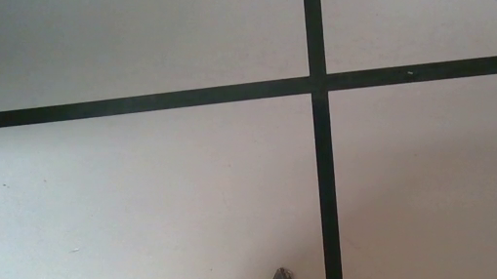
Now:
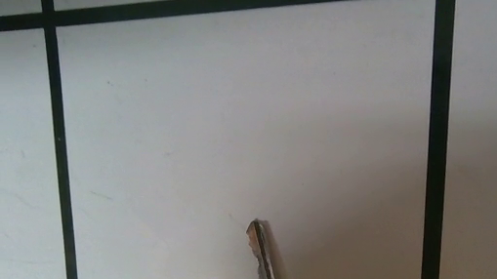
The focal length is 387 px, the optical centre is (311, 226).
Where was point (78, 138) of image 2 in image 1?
out of view
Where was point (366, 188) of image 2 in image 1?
[271, 269]
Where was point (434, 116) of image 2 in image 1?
[324, 199]
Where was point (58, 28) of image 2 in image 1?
out of view
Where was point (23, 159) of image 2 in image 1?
out of view
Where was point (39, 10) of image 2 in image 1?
out of view
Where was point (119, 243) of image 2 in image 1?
out of view
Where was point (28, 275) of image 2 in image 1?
out of view
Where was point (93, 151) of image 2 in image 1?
out of view
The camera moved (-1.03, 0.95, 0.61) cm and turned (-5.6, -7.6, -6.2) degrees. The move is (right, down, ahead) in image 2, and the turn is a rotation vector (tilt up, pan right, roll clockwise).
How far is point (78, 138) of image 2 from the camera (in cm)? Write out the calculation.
Match in image 1: out of view, so can't triangulate
Estimated depth ≈ 10.4 cm
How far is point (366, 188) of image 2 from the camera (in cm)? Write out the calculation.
Match in image 1: (271, 269)
Lens distortion: small
Without the rotation = (271, 269) rotated by (5.6, 7.6, 6.2) degrees = (320, 229)
Disparity in x = 320 − 366 = -46 px
Pixels from centre = 320 − 311 = 9 px
Depth = (focal length × move right − pixels from centre × move ahead) ÷ disparity = (387 × (-1.03) − 9 × 0.61) ÷ (-46) = (-398.61 − 5.49) ÷ (-46) = -404.1 ÷ (-46) = 8.8 cm
